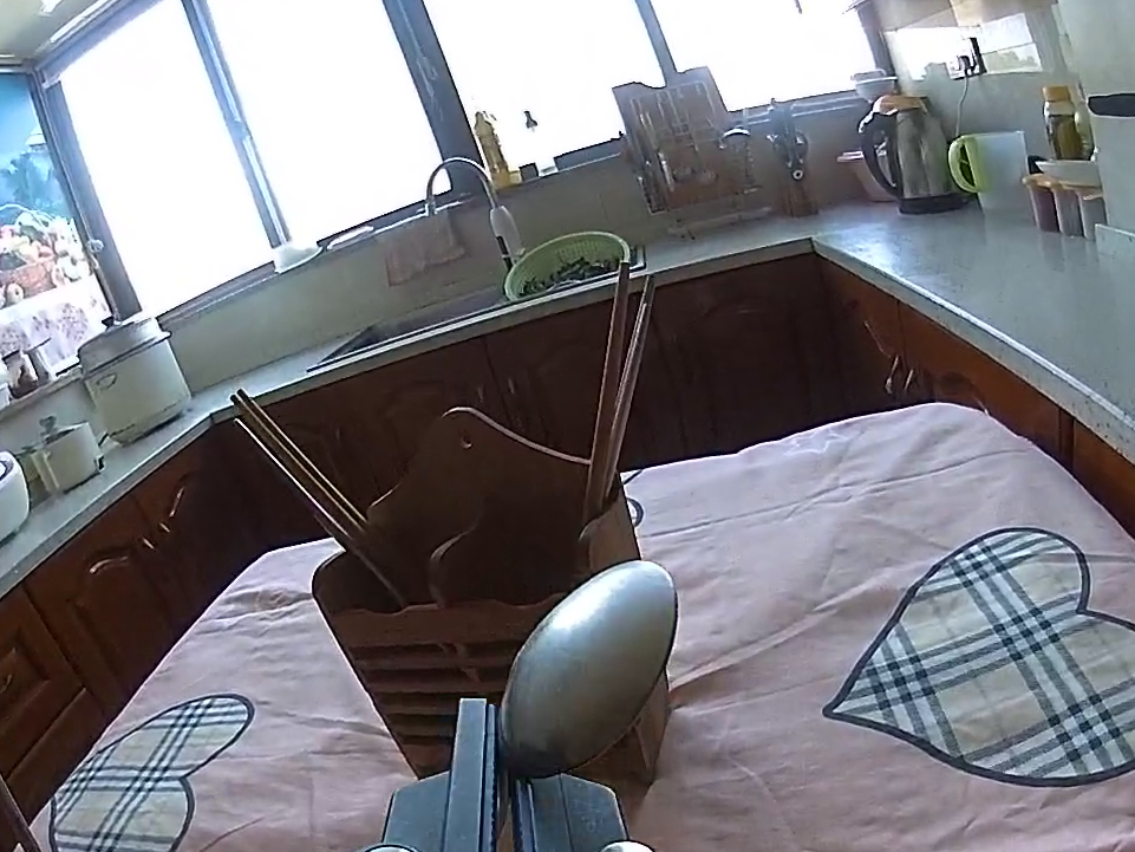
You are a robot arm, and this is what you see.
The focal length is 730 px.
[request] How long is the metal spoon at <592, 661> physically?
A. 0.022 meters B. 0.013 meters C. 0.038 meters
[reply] C
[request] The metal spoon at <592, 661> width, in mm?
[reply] 19 millimeters
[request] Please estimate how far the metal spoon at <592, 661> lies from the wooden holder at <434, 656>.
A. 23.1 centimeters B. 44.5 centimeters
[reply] A
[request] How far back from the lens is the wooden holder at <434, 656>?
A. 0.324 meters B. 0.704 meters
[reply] A
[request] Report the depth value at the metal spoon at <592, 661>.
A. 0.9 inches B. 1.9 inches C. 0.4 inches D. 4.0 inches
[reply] D
